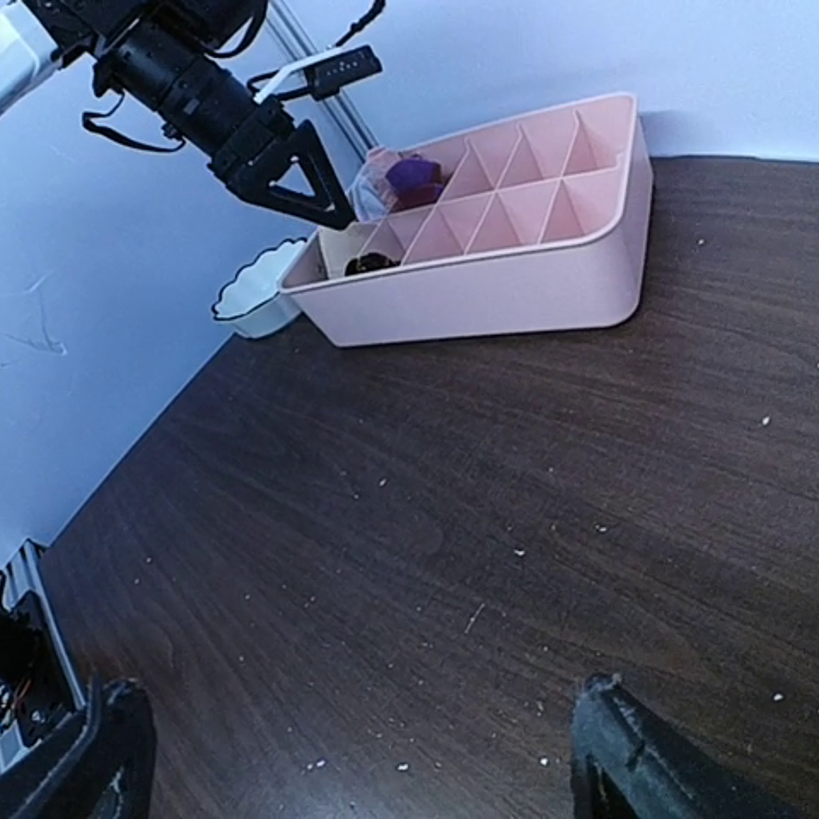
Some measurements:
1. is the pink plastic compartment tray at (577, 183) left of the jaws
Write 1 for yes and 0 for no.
0
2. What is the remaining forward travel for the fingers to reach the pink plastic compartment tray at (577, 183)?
375 millimetres
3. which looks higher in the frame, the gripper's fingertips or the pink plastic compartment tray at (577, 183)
the pink plastic compartment tray at (577, 183)
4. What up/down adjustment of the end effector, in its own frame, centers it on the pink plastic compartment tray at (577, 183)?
up by 83 millimetres
